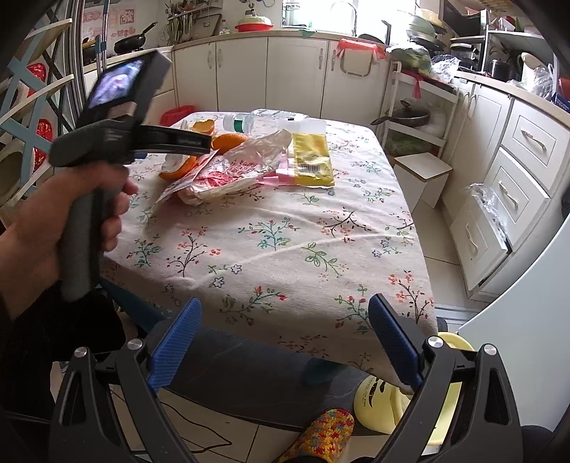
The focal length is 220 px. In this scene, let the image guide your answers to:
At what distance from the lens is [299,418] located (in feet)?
1.27

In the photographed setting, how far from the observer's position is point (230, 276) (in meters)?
0.17

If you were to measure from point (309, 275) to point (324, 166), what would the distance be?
0.548ft

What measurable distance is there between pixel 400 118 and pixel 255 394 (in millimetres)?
1249

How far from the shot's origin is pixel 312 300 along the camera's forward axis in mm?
157

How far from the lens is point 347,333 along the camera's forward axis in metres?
0.15

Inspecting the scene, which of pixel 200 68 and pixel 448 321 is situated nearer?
pixel 448 321

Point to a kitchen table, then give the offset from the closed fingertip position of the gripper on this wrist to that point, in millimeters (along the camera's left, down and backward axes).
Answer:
(285, 228), offset (1, -47, -83)

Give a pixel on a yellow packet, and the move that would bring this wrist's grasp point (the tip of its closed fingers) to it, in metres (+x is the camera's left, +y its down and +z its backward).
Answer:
[311, 156], offset (-0.035, -0.149, -0.155)

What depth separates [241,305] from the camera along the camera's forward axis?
0.16 meters

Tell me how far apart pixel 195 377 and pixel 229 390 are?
0.309ft

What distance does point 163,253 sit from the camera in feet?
0.59

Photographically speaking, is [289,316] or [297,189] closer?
[289,316]

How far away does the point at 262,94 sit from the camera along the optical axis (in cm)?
119.2

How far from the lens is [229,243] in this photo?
0.643 ft

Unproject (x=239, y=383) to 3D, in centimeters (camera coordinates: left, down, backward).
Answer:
(11.0, 35.1, -44.4)

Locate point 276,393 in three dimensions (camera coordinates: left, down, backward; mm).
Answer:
(21, 369, -431)

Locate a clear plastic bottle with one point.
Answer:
[263, 119]

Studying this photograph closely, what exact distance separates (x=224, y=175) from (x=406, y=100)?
3.817 feet

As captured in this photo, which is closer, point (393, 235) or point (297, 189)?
point (393, 235)
